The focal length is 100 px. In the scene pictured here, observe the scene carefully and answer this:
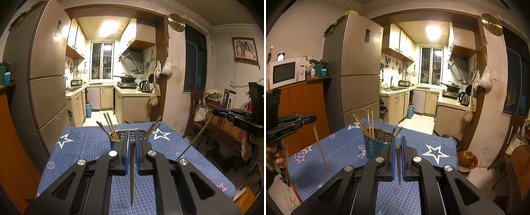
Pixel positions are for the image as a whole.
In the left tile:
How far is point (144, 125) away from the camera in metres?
0.734

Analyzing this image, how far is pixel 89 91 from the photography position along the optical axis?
108.02 inches

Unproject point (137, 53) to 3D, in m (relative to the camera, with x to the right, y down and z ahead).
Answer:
(0.102, -1.205, 1.970)

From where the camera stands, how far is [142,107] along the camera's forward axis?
1.697 meters

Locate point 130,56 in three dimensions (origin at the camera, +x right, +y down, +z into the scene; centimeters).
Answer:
(-5.7, -118.3, 206.3)

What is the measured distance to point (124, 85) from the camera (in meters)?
2.071

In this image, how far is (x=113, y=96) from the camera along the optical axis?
2898 mm

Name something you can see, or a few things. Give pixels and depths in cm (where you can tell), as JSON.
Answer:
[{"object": "blue utensil basket", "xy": [113, 143]}, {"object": "blue star tablecloth", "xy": [85, 149], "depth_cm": 45.4}, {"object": "dark wooden chopstick", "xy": [132, 175]}, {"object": "wooden chair", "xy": [194, 105], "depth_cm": 159.2}]

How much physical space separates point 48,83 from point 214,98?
2432mm

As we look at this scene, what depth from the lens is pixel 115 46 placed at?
9.674 feet

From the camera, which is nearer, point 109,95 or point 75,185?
point 75,185

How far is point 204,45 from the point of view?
1.453 meters

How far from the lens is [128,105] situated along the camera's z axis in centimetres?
161.4

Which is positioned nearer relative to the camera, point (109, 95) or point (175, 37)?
point (175, 37)

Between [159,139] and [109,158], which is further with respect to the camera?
[159,139]

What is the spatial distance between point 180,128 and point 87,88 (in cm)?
261.5

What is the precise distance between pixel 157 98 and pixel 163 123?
0.809 m

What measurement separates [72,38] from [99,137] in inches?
77.27
